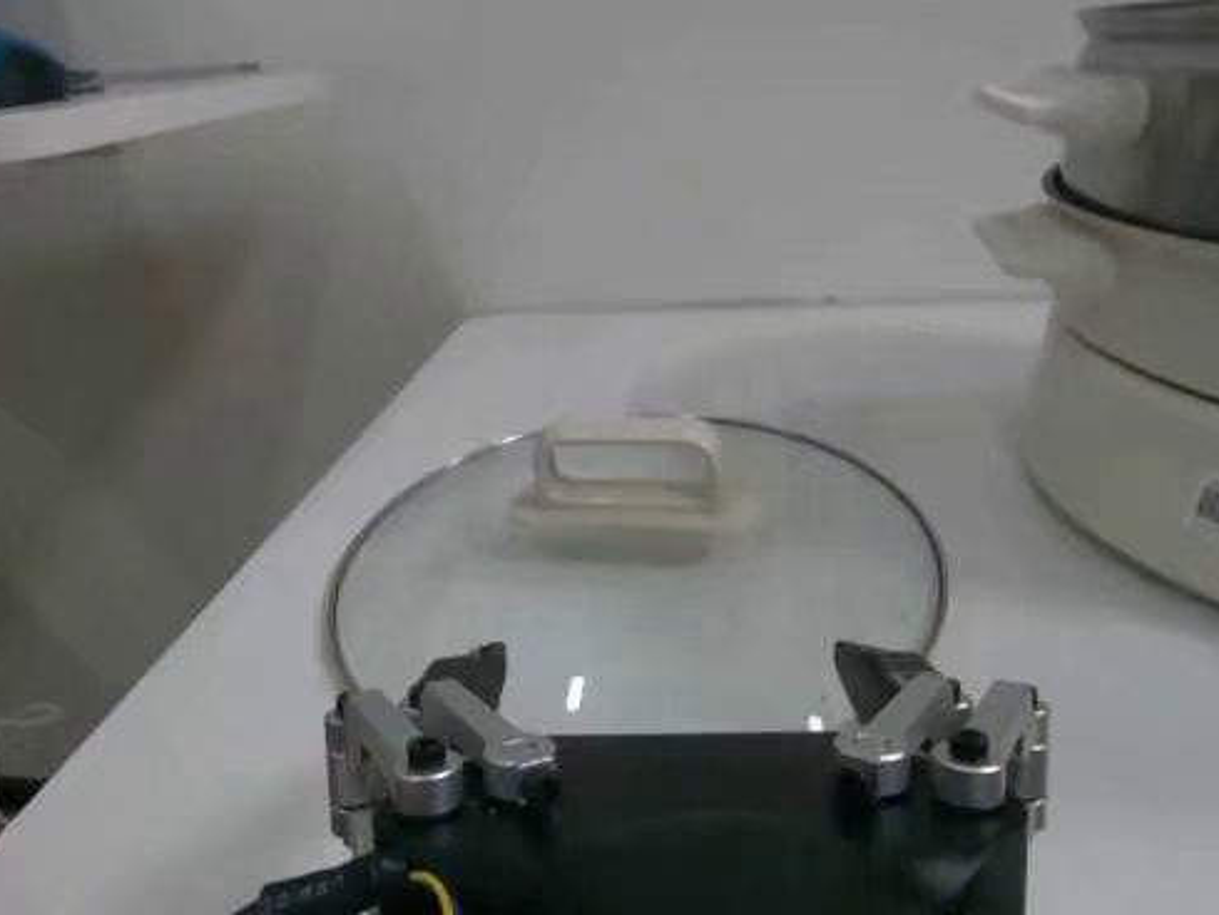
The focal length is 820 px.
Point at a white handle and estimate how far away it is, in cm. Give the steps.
Pixel: (1083, 105)
Edge pixels: (978, 92), (1146, 116)
Size in the image = √((1146 - 978)² + (116 - 92)²) = 170 px
True size ≈ 6.8 cm
Depth = focal length · true size / size in the image = 820 · 6.8 / 170 = 32.8 cm
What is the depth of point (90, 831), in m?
0.277
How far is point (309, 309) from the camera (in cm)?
75.4
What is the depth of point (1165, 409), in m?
0.316
